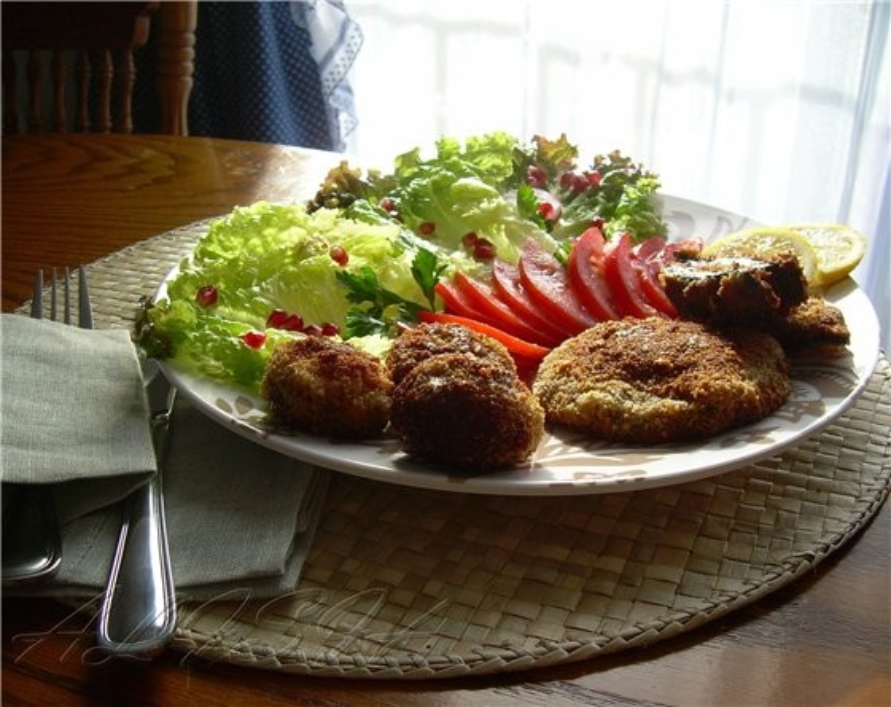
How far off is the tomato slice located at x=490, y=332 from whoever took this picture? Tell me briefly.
The camera is 69.7 centimeters from the tomato slice located at x=490, y=332.
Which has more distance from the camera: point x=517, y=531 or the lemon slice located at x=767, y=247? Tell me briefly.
Farther: the lemon slice located at x=767, y=247
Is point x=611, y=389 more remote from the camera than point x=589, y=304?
no
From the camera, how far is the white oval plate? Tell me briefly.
Maybe 60.8 centimeters.
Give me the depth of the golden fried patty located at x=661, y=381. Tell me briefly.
Approximately 62.9 centimeters.
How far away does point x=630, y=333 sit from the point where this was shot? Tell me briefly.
About 65.9 centimeters.
